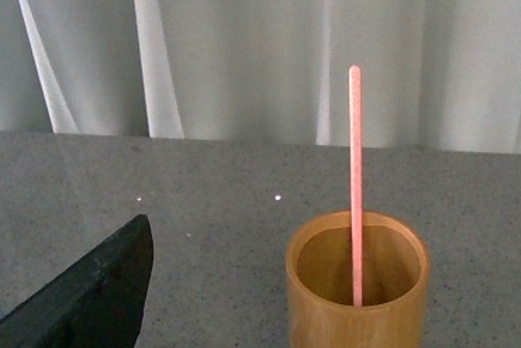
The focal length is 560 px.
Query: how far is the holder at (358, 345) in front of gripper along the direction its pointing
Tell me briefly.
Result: Approx. 11.7 cm.
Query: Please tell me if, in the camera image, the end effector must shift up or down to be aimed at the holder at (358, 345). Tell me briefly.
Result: Shift down, then it points at the holder at (358, 345).
